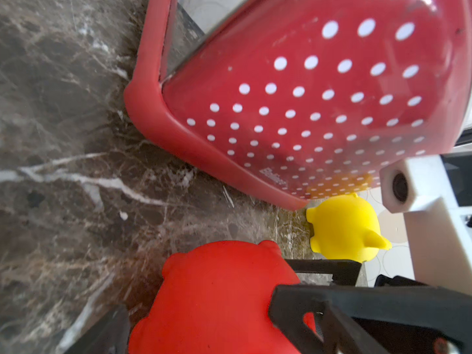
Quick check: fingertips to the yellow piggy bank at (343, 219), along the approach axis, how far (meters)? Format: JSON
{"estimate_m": 0.235}

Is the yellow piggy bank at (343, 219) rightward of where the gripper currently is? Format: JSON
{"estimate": true}

